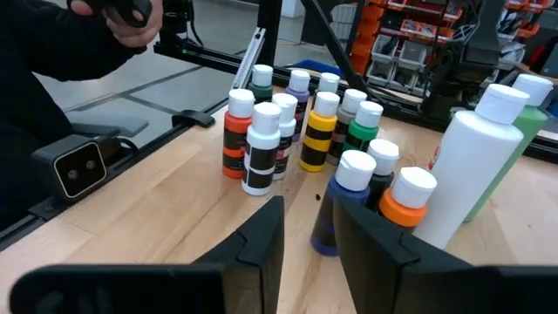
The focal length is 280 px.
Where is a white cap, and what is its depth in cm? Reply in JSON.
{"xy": [357, 164], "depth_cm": 21.1}
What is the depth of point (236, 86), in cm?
53.0
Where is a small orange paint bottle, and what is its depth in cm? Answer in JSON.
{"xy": [402, 208], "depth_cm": 21.2}
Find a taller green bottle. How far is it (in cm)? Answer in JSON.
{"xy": [532, 84], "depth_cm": 25.0}
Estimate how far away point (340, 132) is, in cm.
35.9
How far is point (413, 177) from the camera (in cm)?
20.5
